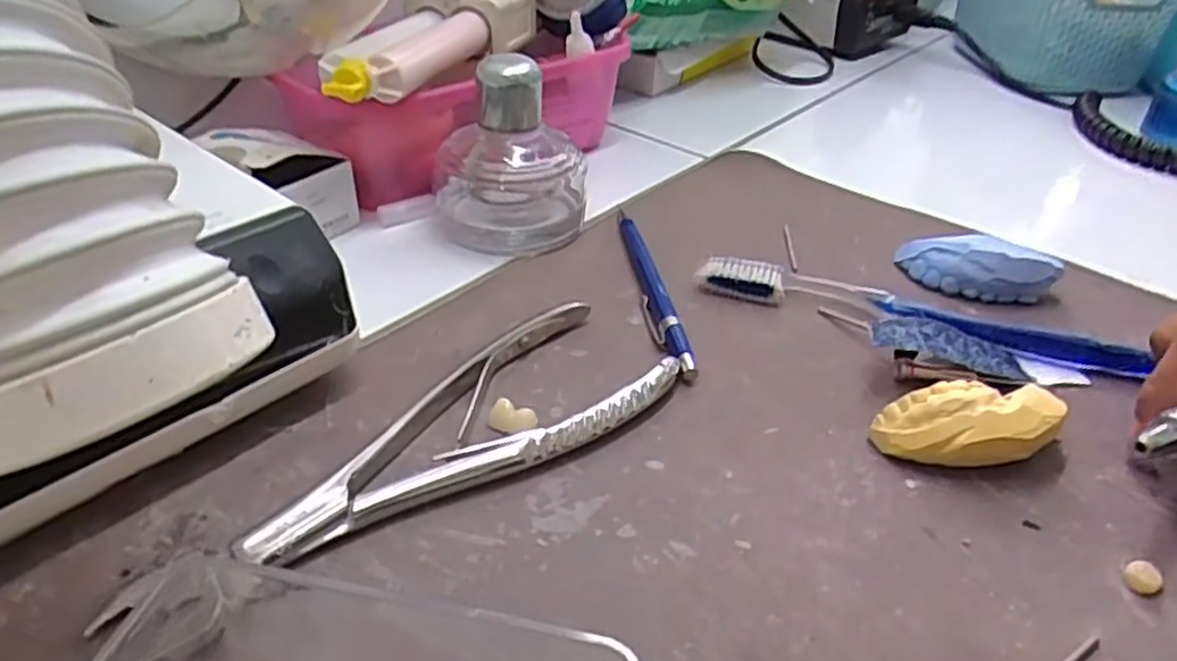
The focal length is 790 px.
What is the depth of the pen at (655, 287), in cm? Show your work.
Edge pixels: (618, 217), (691, 383)
Physical size across the line of sight ≈ 8.0 cm
Size in the image = √((691 - 618)² + (383 - 217)²) = 181 px
Distance from the camera = focal length × physical size / size in the image = 790 × 8.0 / 181 = 34.9 cm
